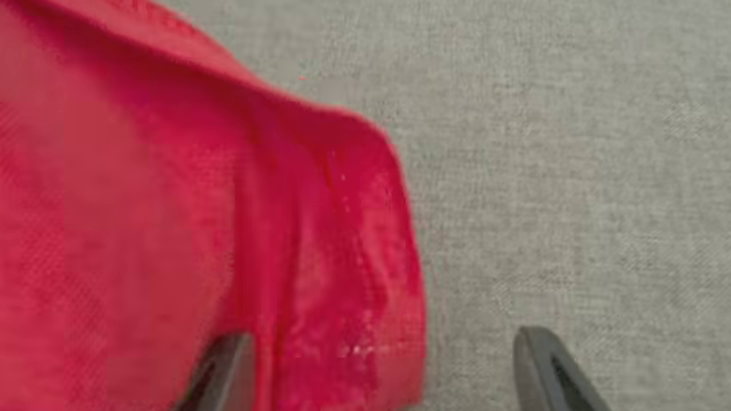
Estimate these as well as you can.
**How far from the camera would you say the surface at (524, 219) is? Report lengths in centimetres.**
Roughly 14.0 centimetres from the viewpoint.

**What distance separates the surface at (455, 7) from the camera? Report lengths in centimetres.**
It's 19.6 centimetres away.

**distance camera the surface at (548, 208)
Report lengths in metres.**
0.141 metres or so.

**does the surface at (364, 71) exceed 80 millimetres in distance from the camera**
Yes

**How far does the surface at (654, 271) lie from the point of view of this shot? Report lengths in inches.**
About 5.1 inches.

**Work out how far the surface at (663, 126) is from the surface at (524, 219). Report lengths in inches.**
Somewhere around 1.9 inches.

